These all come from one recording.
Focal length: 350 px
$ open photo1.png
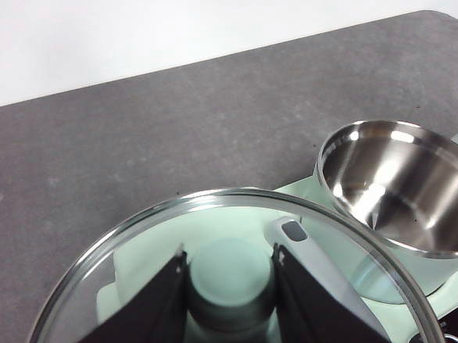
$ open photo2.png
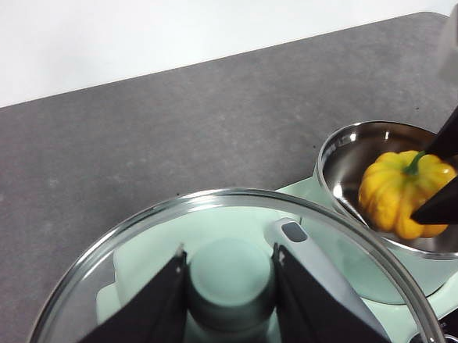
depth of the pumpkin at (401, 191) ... 28.5 cm.
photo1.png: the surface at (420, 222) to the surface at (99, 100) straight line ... 49.8 cm.
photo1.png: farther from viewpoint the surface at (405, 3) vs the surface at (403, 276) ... The surface at (405, 3).
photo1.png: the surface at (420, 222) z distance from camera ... 38.4 cm.
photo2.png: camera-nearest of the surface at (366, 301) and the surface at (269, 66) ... The surface at (366, 301).
